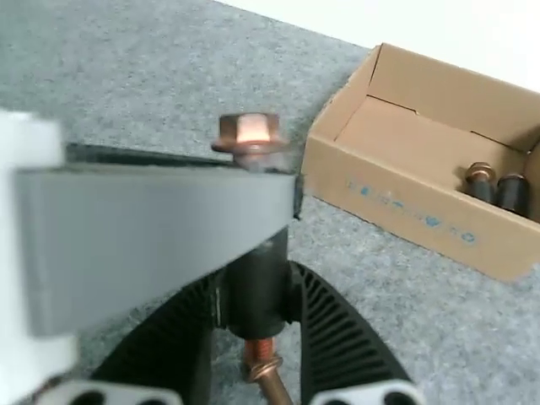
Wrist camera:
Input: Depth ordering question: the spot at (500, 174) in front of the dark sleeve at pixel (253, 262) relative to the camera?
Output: nope
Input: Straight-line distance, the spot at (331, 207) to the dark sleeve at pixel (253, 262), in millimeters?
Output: 157 mm
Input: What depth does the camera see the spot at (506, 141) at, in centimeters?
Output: 32.1 cm
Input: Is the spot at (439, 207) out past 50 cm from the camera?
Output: nope
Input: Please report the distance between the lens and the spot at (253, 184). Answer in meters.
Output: 0.079 m
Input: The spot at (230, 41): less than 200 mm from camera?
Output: nope
